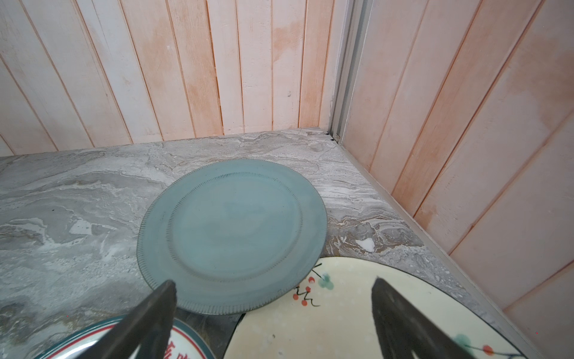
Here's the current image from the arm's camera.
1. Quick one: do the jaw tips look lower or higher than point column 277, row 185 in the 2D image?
lower
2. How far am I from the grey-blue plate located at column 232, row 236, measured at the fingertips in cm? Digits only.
15.6
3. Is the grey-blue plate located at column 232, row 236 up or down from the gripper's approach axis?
down
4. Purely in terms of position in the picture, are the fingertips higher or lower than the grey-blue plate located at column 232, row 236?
lower
